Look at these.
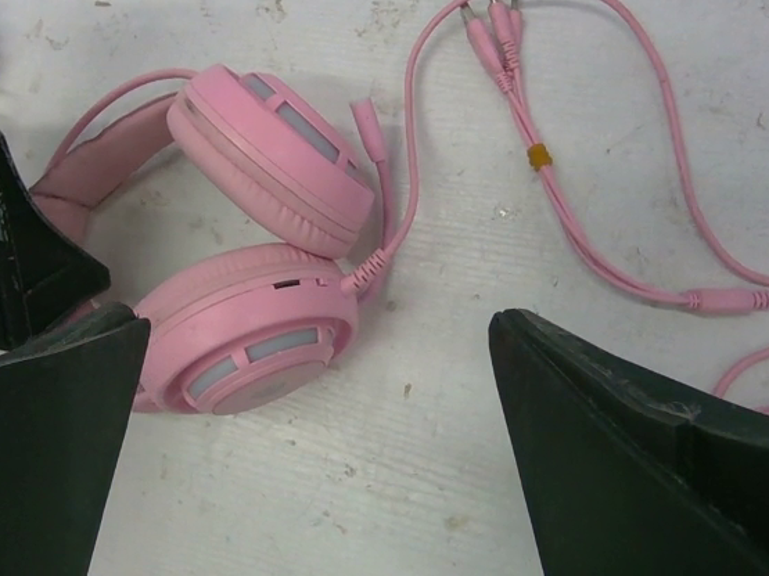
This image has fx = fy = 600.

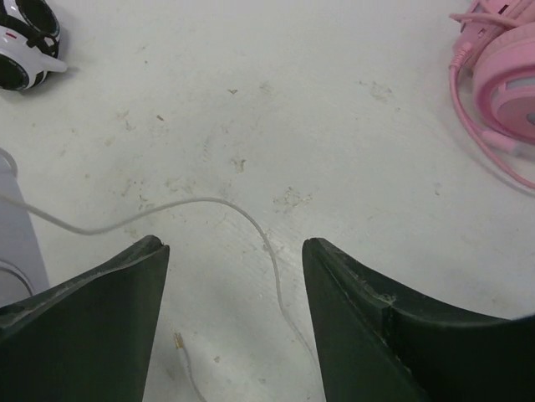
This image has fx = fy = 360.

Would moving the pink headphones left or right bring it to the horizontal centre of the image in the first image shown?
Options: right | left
right
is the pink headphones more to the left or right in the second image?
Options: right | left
right
